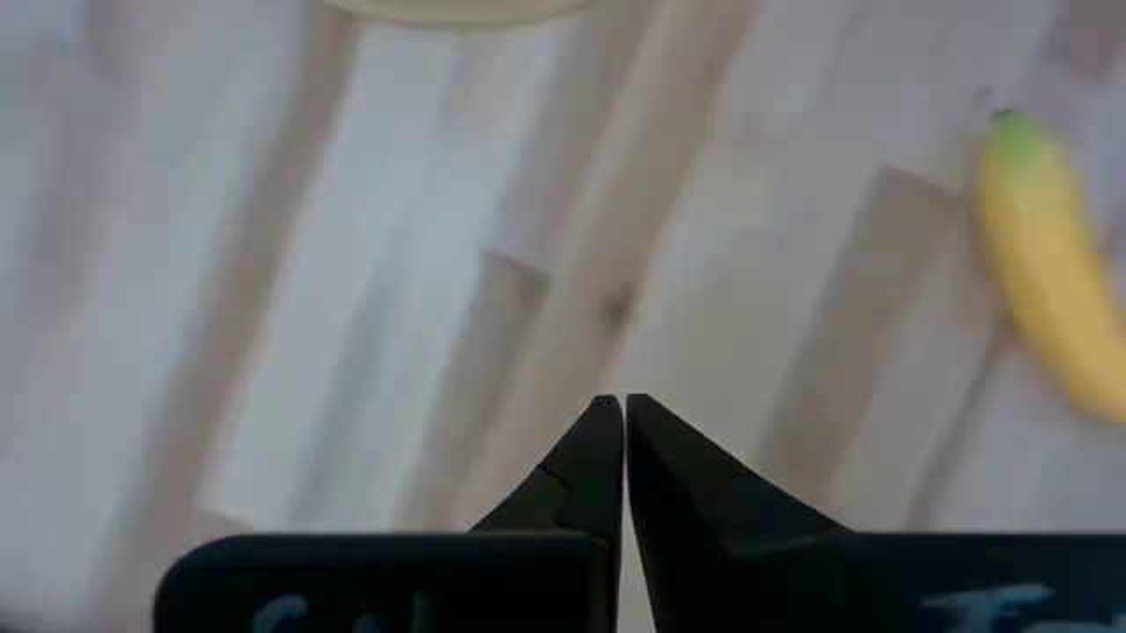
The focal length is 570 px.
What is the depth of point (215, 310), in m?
0.294
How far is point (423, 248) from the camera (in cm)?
29.2
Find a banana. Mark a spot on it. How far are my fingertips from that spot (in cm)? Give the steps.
Where the fingertips would meet: pixel (621, 421), depth ≈ 11.0 cm
Banana: pixel (1056, 264), depth ≈ 26.3 cm
Forward = object depth - fingertip depth = 26.3 - 11.0 = 15.3 cm
Right of the fingertips ≈ 21.7 cm
Down from the fingertips ≈ -4.6 cm
Total distance = √(forward² + right² + down²) = √(15.3² + 21.7² + (-4.6)²) = 26.9 cm
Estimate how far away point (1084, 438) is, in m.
0.302
